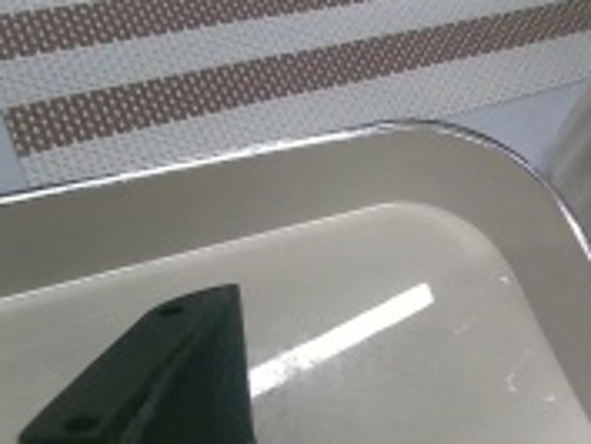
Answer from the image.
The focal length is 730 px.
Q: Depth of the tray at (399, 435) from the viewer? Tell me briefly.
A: Maybe 5.2 inches.
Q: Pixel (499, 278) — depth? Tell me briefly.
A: 5.8 inches, roughly.
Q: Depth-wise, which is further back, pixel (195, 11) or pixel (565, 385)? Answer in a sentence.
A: Pixel (195, 11) is deeper.
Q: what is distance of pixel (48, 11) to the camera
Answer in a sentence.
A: I'd say 6.7 inches.
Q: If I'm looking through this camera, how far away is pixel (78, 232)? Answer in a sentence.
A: It's roughly 5.1 inches from the lens.
